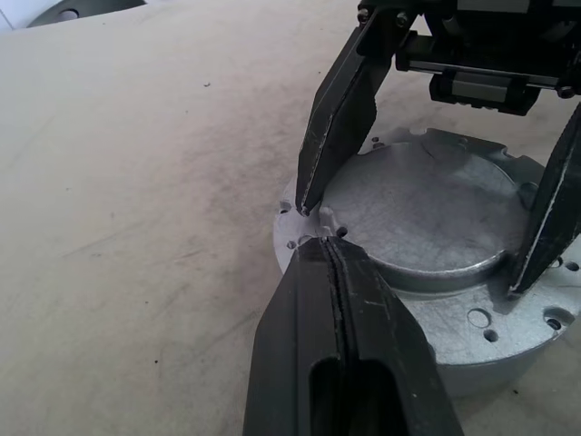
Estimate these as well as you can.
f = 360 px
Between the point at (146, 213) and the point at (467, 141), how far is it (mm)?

144 millimeters

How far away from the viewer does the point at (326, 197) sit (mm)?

119 millimeters

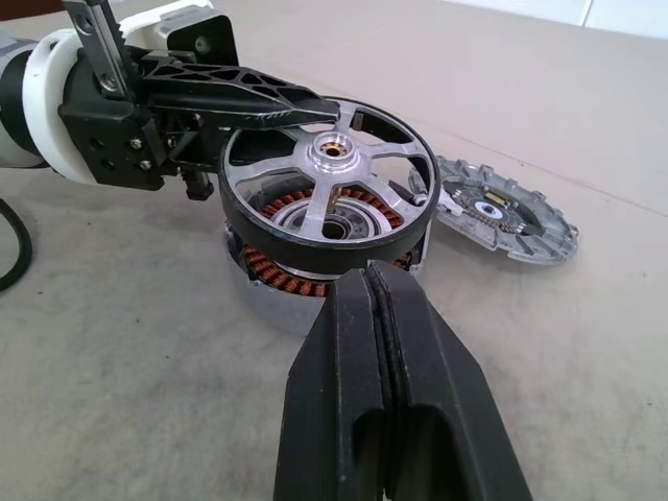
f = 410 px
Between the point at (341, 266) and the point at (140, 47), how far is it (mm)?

147 millimeters

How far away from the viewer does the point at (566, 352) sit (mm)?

162 millimeters

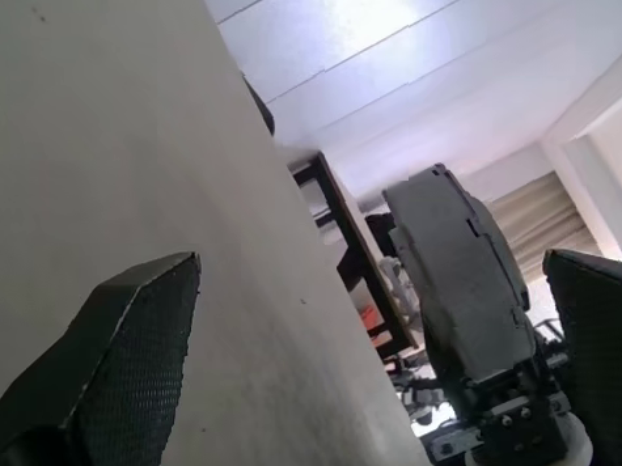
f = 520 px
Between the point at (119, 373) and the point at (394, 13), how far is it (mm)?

1154 millimeters

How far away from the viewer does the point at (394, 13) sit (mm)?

1091 millimeters

